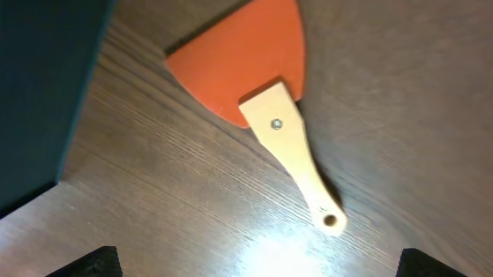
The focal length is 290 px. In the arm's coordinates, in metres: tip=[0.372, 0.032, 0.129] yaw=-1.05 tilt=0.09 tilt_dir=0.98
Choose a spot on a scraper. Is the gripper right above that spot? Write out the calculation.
Scraper: at (274, 115)
Where the gripper would land: (266, 149)
Offset right in the image ≈ 0.005 m
Offset up in the image ≈ 0.026 m
Image right, in the arm's axes = (cos(yaw), sin(yaw)) = (cos(-1.05), sin(-1.05)) = (0.498, -0.867)
Image up, in the arm's axes = (-sin(yaw), cos(yaw)) = (0.867, 0.498)
Move = offset right × image right + offset up × image up = 0.005 × (0.498, -0.867) + 0.026 × (0.867, 0.498) = (0.025, 0.009) m
Target = tip + move = (0.372, 0.032) + (0.025, 0.009) = (0.397, 0.041) m
Distance to move = √(0.025² + 0.009²) = 0.027 m
Lined up (within 0.02 m)? 0.027 ≥ 0.02, so no
